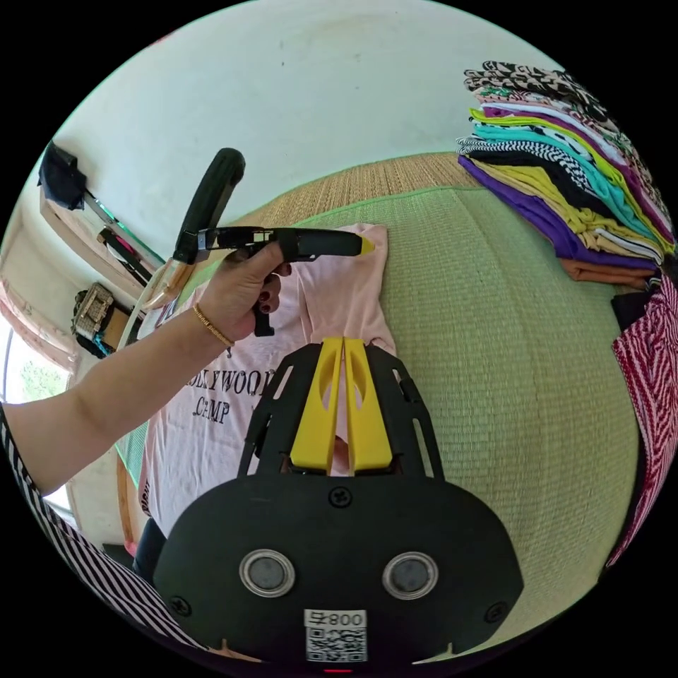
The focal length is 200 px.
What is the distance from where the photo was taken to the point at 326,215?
424 mm

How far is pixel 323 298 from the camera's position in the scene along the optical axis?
304 mm

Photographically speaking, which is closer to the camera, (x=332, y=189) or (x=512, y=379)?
(x=512, y=379)

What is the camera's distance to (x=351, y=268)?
305 millimetres

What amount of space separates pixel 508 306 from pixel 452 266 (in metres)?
0.096

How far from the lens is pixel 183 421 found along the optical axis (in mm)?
337

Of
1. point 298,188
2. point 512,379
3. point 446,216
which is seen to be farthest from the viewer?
point 298,188

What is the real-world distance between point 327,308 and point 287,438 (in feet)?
0.797

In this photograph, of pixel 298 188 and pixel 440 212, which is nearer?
pixel 440 212

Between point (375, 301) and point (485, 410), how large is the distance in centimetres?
18.8

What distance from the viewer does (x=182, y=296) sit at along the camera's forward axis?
634 millimetres

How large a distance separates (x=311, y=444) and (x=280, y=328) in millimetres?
276

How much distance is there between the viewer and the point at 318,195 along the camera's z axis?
0.499 m

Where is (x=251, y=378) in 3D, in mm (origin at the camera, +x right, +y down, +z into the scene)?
(-144, 55, 295)

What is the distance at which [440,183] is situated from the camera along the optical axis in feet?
1.089

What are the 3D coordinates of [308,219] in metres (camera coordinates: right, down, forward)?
(-0.084, -0.323, 0.447)

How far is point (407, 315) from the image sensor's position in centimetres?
24.0

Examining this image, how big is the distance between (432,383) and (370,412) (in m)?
0.149

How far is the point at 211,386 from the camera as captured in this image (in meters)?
0.332

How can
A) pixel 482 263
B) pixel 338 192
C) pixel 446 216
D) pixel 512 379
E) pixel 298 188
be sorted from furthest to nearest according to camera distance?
pixel 298 188 > pixel 338 192 > pixel 446 216 > pixel 482 263 > pixel 512 379

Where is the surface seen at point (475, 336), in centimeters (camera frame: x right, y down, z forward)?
(15.2, -0.9, 19.4)

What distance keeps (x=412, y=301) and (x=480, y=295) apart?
0.090 meters

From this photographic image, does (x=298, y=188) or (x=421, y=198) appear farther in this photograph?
(x=298, y=188)
